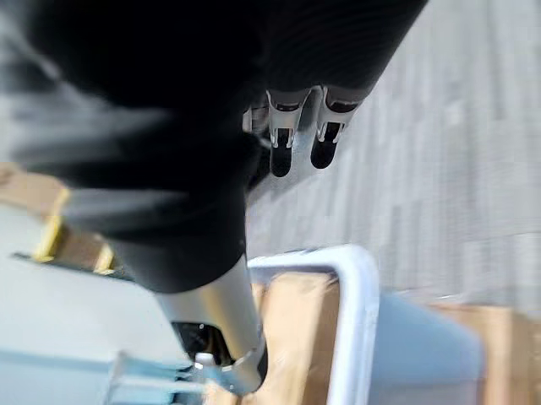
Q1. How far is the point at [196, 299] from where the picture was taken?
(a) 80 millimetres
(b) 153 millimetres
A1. (a) 80 millimetres

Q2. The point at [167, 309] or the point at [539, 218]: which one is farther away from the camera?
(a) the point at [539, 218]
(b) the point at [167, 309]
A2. (a) the point at [539, 218]

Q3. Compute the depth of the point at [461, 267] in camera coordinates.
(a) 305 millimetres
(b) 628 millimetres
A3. (b) 628 millimetres

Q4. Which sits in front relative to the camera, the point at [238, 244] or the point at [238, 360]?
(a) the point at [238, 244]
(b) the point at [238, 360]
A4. (a) the point at [238, 244]

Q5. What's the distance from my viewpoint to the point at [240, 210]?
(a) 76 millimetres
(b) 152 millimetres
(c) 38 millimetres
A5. (a) 76 millimetres

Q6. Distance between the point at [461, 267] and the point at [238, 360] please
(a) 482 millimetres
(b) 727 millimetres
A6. (b) 727 millimetres

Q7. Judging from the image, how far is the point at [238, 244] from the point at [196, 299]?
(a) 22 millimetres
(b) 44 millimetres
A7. (a) 22 millimetres

